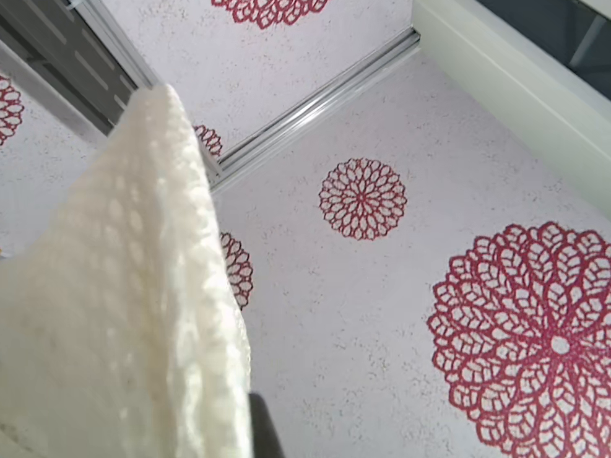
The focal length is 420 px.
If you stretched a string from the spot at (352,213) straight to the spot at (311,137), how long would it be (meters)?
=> About 0.188 m
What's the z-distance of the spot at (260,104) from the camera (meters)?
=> About 0.813 m
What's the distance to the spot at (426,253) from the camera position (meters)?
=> About 0.824 m
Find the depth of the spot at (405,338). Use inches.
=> About 31.1 in
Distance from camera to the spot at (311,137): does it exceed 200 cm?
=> Nope
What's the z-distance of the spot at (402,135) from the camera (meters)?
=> About 0.893 m
